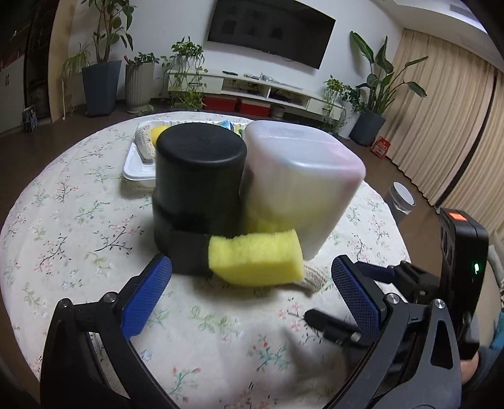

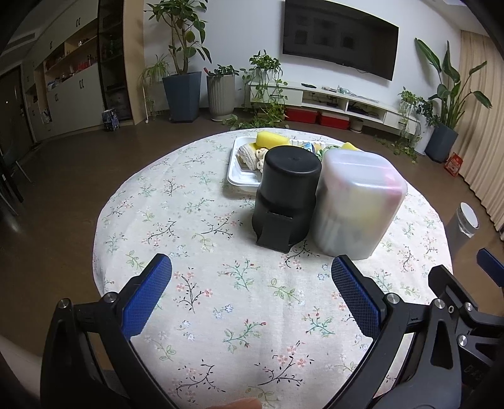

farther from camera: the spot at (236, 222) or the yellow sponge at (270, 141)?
The yellow sponge at (270, 141)
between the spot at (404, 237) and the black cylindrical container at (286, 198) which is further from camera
The spot at (404, 237)
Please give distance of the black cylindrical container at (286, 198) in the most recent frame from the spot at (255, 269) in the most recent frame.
9.8 cm
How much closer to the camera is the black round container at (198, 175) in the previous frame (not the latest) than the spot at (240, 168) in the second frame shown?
26.2 cm
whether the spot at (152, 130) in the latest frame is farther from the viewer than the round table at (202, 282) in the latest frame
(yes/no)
Yes
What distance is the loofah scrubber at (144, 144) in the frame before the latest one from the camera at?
25.4 cm
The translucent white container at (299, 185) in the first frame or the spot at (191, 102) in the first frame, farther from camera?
The spot at (191, 102) in the first frame
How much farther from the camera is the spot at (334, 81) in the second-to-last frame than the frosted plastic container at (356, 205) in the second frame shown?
165.4 cm
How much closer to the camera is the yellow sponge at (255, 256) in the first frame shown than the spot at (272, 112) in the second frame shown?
157.2 cm
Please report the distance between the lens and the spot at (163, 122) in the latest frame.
193.3 cm
